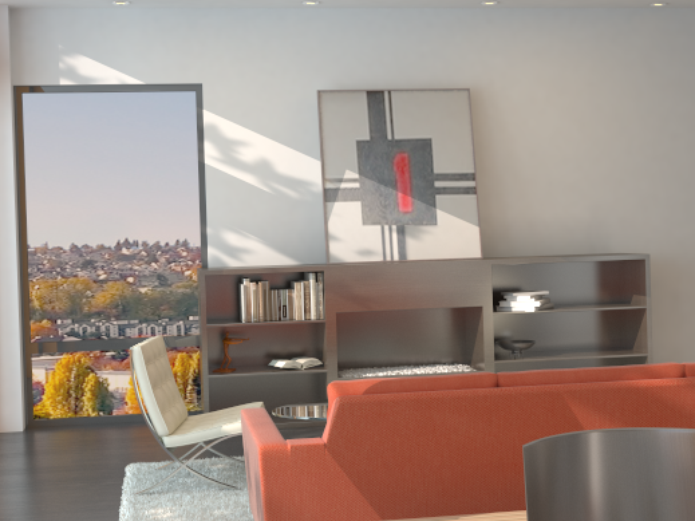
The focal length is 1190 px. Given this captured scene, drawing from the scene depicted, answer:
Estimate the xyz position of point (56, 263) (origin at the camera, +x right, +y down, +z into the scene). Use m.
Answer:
(-2.21, 0.02, 9.03)

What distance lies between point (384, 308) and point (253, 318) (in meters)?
0.96

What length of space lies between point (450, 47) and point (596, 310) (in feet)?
7.76

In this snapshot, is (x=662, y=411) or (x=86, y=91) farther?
(x=86, y=91)

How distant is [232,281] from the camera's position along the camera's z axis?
9018mm

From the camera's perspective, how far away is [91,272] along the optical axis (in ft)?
29.8

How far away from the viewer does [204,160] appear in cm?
916

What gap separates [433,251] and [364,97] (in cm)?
130

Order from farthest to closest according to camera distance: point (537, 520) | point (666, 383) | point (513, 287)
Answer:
point (513, 287)
point (666, 383)
point (537, 520)

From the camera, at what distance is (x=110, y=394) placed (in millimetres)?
9117

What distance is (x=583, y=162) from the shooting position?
9592mm

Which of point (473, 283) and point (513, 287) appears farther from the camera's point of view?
point (513, 287)

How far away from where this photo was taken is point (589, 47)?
958 centimetres

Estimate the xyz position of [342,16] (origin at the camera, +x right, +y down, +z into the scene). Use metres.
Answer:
(-0.04, -1.91, 9.26)

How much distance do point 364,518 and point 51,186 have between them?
5.29 m

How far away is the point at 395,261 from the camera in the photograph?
8977 millimetres

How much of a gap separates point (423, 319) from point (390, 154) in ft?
4.34

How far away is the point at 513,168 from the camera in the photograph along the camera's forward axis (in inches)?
374

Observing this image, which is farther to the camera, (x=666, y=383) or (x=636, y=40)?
(x=636, y=40)

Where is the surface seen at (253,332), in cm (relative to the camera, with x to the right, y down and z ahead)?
(-71, 55, 905)

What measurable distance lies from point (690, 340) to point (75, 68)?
5370 mm

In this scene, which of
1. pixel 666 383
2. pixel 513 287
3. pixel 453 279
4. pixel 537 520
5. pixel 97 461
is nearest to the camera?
pixel 537 520

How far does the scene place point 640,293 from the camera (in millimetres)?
9082
